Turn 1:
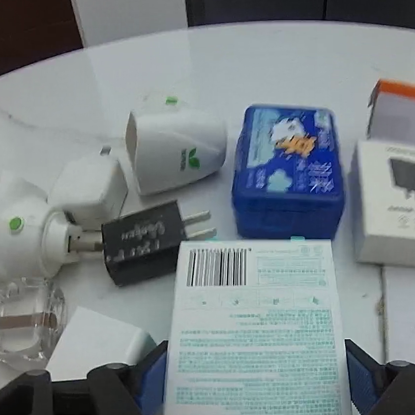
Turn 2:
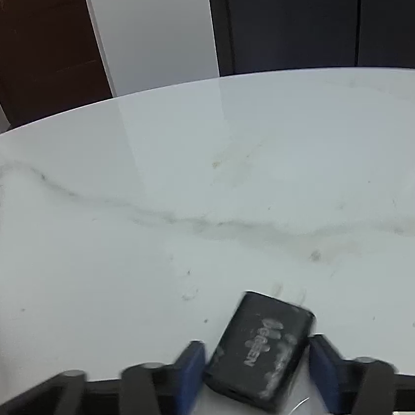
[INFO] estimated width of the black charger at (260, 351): 3.2 centimeters
